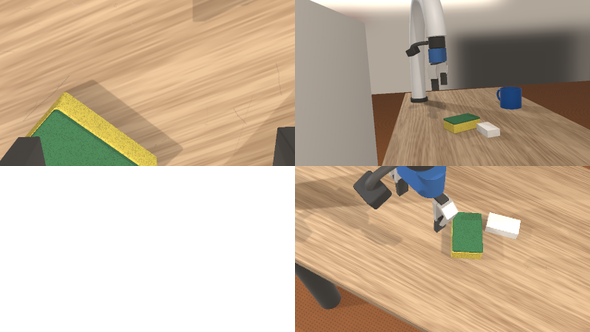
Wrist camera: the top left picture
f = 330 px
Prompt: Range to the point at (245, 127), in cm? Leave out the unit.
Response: 28.9

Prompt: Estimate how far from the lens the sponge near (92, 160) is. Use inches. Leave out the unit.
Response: 10.3

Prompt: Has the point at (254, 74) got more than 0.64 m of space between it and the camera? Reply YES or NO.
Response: NO

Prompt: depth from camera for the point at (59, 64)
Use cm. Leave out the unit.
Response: 26.5

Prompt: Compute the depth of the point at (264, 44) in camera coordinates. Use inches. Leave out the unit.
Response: 10.1

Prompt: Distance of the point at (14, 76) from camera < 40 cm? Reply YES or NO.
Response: YES

